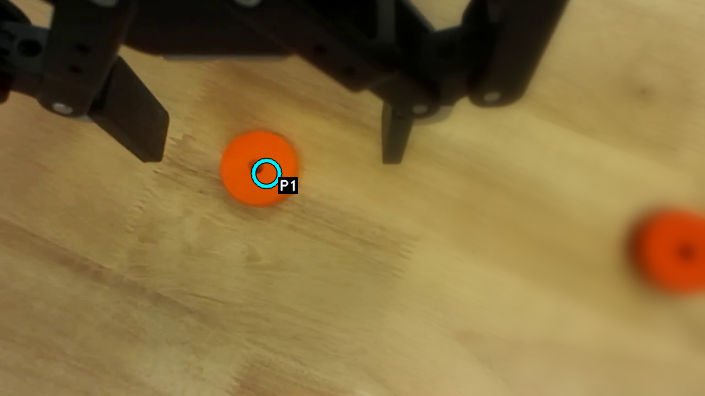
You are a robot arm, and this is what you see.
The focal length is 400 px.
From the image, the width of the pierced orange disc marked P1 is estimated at 4 centimeters.
